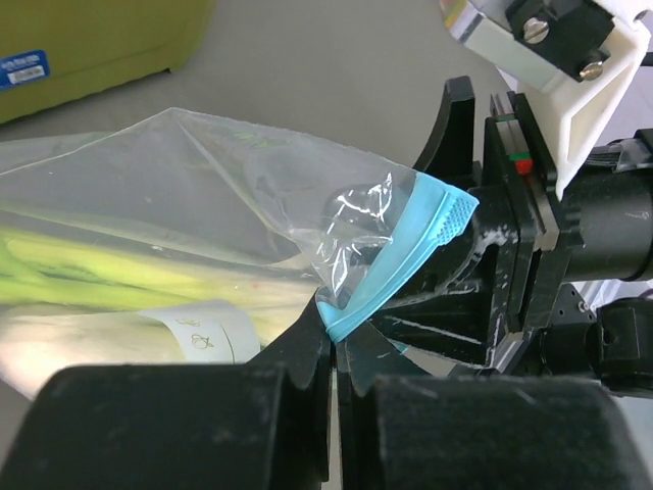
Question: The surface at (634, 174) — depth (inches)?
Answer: Around 6 inches

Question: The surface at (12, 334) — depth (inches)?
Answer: Around 8 inches

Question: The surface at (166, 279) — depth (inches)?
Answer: Around 9 inches

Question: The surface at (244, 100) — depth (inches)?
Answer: Around 15 inches

